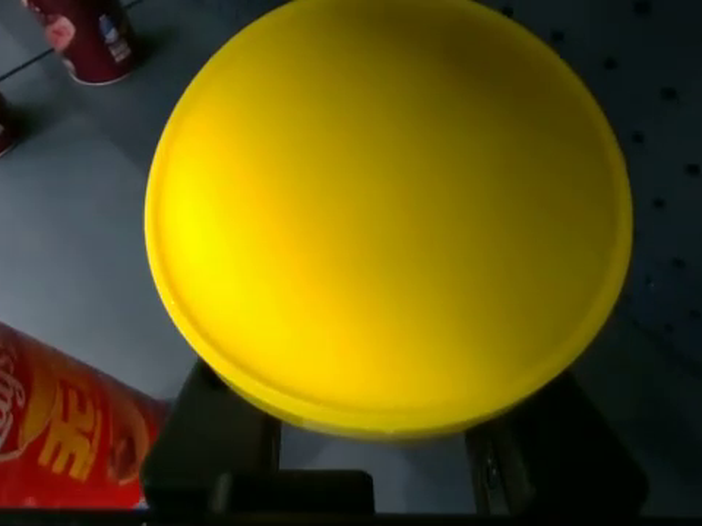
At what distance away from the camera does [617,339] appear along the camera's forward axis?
0.289m

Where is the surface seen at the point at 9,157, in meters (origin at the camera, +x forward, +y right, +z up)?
(0.360, -0.270, 0.084)

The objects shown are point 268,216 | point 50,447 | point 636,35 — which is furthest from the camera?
point 636,35

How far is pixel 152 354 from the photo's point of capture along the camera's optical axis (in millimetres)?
285

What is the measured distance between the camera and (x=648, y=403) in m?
0.273

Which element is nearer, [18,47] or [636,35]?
[636,35]

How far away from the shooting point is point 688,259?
9.49 inches

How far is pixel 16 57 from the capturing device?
41.7 centimetres

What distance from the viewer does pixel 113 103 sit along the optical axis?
38.8cm

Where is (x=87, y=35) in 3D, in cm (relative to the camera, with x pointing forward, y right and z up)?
(34.6, -19.8, 17.1)

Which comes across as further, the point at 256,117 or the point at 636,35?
the point at 636,35

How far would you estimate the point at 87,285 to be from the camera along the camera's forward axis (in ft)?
1.007

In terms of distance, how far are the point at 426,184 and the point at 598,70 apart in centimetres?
17.8

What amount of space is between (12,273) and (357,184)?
33.1cm

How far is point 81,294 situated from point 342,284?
29.5 cm

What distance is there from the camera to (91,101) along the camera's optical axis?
38.8 cm

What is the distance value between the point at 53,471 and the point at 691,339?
30.5 centimetres

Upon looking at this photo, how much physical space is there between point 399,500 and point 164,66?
15.10 inches

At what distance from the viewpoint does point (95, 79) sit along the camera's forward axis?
38.3 centimetres

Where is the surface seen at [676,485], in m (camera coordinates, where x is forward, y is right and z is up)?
(0.253, 0.166, -0.114)

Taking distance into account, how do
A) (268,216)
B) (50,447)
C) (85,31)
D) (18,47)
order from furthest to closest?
(18,47), (85,31), (50,447), (268,216)

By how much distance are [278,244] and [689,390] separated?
0.295 meters

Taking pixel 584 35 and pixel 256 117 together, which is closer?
pixel 256 117
